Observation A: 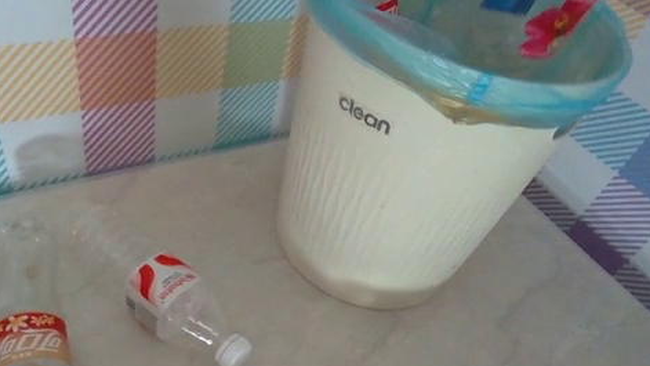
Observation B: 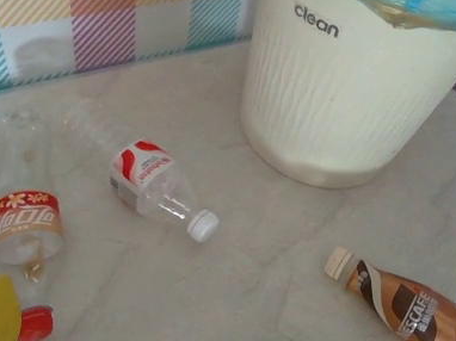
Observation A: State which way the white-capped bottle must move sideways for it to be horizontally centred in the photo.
Right.

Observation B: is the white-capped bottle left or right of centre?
Left.

